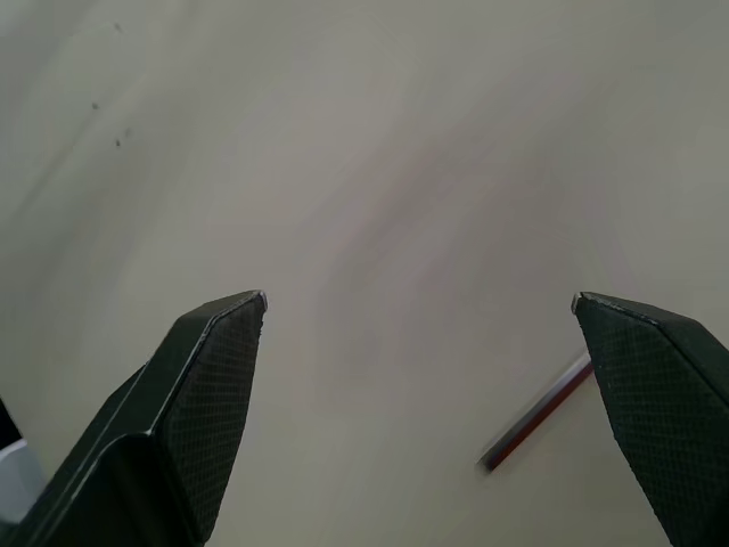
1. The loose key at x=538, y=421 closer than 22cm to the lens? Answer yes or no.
Yes.
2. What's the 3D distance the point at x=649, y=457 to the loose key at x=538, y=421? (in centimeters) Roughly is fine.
5cm.
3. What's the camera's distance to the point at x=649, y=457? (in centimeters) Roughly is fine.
7cm.
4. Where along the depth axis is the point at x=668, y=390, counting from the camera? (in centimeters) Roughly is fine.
7cm.
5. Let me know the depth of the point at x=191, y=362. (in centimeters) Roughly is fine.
7cm.
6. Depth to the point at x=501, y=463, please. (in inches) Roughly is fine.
5in.
